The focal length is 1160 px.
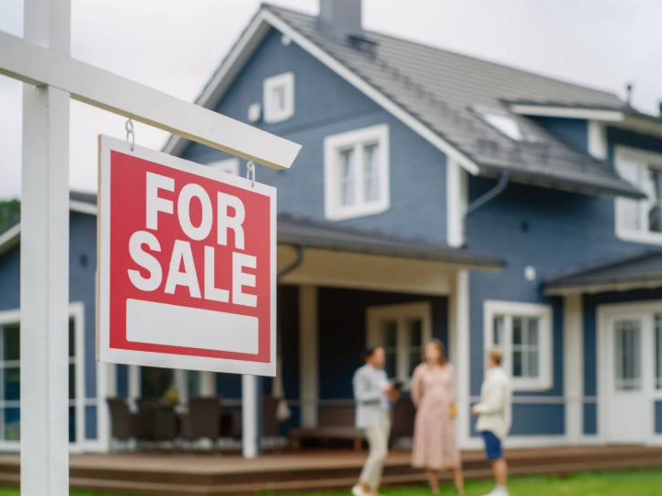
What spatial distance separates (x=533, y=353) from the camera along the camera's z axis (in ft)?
54.9

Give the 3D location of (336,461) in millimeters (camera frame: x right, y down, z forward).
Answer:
(65, 2331, 12640)

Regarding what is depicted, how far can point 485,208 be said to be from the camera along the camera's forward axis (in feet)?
52.2

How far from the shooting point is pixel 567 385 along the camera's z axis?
17.1m

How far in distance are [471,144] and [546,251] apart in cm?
229

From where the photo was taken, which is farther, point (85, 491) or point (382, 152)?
point (382, 152)

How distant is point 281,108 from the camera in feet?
61.1

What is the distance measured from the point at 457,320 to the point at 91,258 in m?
4.85

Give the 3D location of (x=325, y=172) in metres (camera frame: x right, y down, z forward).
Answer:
(-0.08, -1.14, 17.39)

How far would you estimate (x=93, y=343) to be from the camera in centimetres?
1493

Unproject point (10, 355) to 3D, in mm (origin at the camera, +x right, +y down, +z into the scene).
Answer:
(-4564, 1539, 16534)

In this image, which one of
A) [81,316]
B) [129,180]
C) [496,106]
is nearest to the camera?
[129,180]

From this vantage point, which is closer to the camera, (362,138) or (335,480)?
(335,480)

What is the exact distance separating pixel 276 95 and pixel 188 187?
16193 millimetres

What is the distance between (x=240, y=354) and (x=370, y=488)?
8.37 meters

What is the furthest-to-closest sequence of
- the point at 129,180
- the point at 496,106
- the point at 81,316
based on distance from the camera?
the point at 496,106 > the point at 81,316 > the point at 129,180

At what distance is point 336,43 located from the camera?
17.9 metres

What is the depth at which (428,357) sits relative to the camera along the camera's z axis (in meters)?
11.5

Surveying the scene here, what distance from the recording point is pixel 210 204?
2.70 m

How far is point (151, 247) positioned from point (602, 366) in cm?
1538

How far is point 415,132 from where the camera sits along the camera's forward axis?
1620cm

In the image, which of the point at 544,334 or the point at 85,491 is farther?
the point at 544,334

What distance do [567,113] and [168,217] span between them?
637 inches
